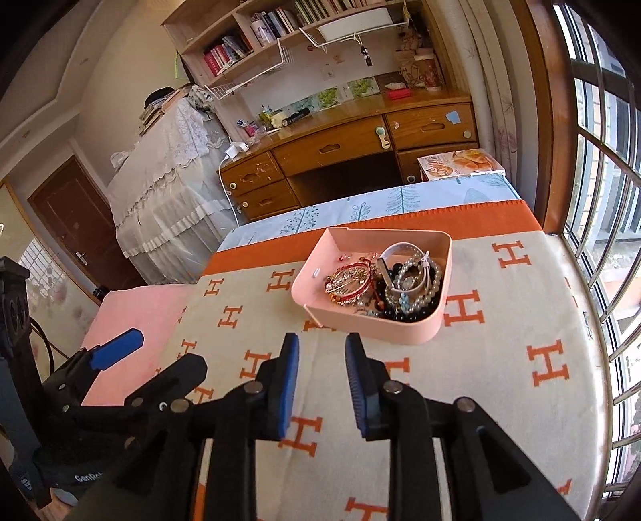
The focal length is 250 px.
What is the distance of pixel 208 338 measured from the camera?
1.245ft

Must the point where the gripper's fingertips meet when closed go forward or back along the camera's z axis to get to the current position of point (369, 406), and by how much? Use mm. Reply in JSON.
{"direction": "back", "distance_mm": 57}

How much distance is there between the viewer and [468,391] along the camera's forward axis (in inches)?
7.11

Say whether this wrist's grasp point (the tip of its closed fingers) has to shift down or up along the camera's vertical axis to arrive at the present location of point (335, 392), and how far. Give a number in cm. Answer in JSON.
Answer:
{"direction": "down", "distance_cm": 8.6}

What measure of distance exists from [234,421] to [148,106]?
5.880 ft

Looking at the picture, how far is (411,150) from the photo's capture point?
2.622 ft

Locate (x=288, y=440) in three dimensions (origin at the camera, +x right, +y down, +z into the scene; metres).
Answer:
(-0.035, 0.176, 0.219)

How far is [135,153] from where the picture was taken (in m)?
1.217

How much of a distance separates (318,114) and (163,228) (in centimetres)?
118.7

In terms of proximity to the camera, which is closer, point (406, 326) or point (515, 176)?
point (406, 326)

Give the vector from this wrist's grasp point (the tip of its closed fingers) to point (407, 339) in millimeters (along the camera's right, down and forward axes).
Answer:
(85, 27, 102)

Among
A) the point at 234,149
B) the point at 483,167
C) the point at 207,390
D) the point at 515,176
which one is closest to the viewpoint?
the point at 207,390

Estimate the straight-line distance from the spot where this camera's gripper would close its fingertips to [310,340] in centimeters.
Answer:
17.4

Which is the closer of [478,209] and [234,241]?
[478,209]

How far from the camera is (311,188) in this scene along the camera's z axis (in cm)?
119.4

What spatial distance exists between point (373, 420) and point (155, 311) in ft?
3.333

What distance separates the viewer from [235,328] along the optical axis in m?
0.369

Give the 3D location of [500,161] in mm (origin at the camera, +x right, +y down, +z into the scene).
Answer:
(690, -440, 677)

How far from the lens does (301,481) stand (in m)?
0.181

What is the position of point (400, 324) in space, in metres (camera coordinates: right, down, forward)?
(0.071, 0.044, 0.212)

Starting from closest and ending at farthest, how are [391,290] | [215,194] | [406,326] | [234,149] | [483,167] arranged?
[406,326], [391,290], [483,167], [234,149], [215,194]

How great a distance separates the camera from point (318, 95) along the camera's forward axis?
1132mm

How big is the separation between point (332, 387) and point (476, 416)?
0.672 feet

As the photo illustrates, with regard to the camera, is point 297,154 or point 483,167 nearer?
point 483,167

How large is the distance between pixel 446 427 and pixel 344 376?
19.5 cm

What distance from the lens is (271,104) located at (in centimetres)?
120.7

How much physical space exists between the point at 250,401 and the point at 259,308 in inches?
12.29
